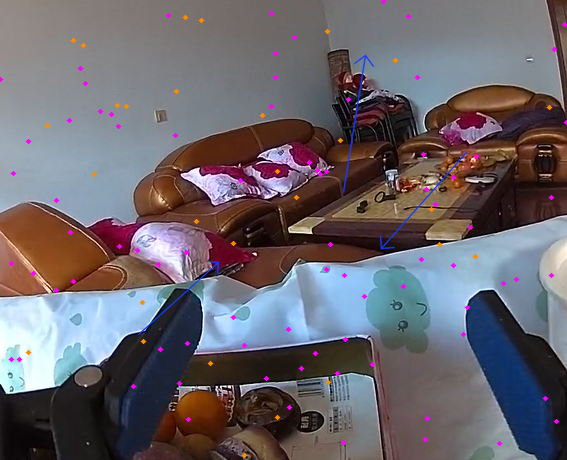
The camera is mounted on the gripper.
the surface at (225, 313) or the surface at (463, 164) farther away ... surface at (463, 164)
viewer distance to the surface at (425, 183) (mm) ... 1934
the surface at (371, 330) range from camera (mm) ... 270
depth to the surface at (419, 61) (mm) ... 3940
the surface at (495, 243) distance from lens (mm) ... 280
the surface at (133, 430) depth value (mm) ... 72
